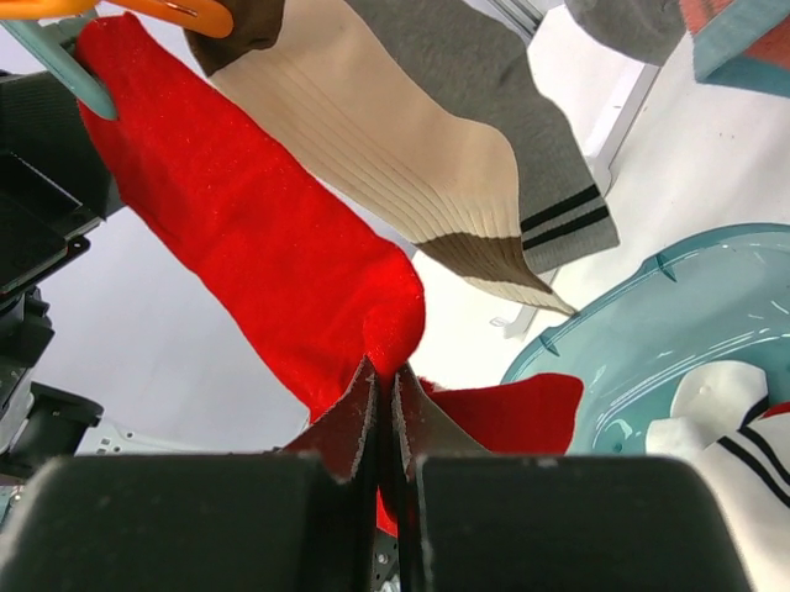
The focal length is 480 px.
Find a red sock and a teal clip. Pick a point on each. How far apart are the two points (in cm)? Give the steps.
Red sock: pixel (322, 295), depth ≈ 15.8 cm
Teal clip: pixel (51, 42), depth ≈ 14.8 cm
Gap across the image ≈ 11.4 cm
Depth gap = 15.8 − 14.8 = 1.0 cm
Total distance = √(gap across the image² + depth gap²) = √(11.4² + 1.0²) = 11.4 cm
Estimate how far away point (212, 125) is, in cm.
16.1
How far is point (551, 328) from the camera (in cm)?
36.4
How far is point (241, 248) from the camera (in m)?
0.165
